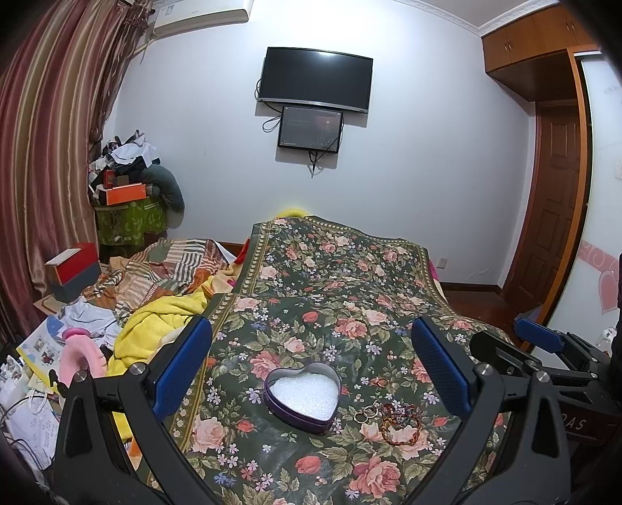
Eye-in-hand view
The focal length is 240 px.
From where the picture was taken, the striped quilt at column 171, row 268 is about 91.1 centimeters away.
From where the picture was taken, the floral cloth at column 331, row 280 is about 71.3 centimeters away.
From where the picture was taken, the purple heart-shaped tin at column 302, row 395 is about 26.1 centimeters away.
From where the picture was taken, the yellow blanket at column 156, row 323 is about 40.8 centimeters away.
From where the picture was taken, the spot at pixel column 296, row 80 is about 126.7 centimeters away.
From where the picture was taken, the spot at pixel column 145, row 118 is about 132.0 centimeters away.
